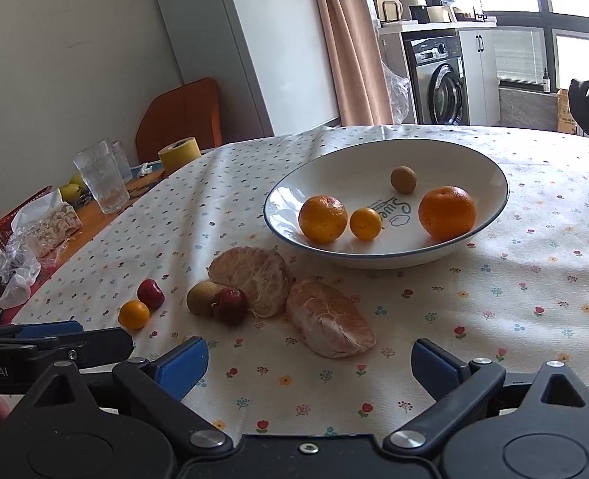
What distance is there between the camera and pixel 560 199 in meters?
0.246

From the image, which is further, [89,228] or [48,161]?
[48,161]

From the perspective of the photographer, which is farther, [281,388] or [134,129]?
[134,129]

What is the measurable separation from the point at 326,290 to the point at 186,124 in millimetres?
1168

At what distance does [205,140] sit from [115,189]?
0.640 metres

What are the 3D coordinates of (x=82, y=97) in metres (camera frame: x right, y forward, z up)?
(-0.853, 1.089, 0.583)

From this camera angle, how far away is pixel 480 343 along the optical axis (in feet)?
0.541

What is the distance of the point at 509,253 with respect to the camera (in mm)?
215

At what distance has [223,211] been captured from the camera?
0.400m

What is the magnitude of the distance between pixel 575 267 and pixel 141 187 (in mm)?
696

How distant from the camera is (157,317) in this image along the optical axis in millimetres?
265

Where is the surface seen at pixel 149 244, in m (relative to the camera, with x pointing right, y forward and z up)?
(-0.172, 0.380, -0.005)

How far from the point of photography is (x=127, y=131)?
126.9cm

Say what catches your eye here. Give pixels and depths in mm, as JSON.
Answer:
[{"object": "white bowl", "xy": [458, 158], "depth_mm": 297}, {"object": "red fruit", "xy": [230, 306], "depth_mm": 225}]

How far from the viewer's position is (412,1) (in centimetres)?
164.5

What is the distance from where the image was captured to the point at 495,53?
6.566ft

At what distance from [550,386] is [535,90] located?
2.869m

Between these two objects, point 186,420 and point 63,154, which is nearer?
point 186,420
